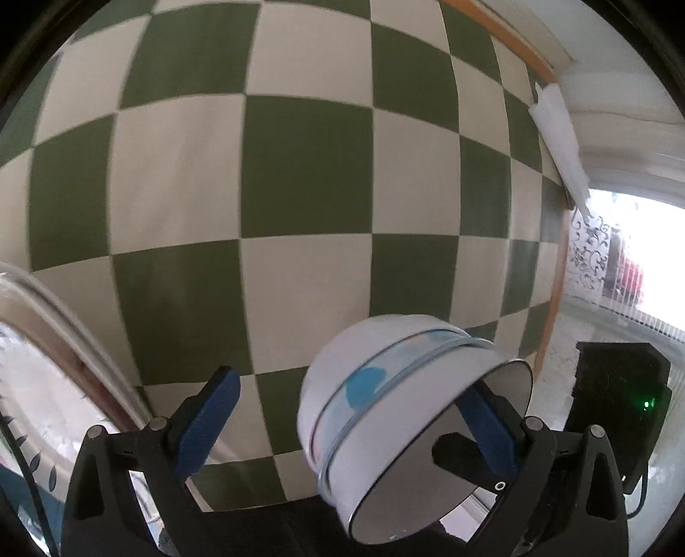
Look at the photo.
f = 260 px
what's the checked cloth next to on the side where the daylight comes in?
it's next to a bright window with a patterned sheer curtain.
How far away does the green-and-white checked tablecloth at (300, 172) sit from the point where this was shot in millimetres? Roughly is fine. Tell me briefly.
Approximately 126 mm.
Guess how far the spot at pixel (345, 71) is from the lens. (Unit: millimetres) Roughly is fine. Tell me briefly.
About 116 mm.
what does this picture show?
a wrist or hand-held camera view of a gripper with blue pads at a white bowl-like stack, over a green and off-white checked surface.
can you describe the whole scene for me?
a table with a green and cream checkered covering fills most of the view, with black gripper fingers reaching in from the bottom. one finger is inside a white rounded container with a blue design, and part of a round, patterned item shows at the lower left. a bright window and a crumpled white tissue or cloth are over on the right.
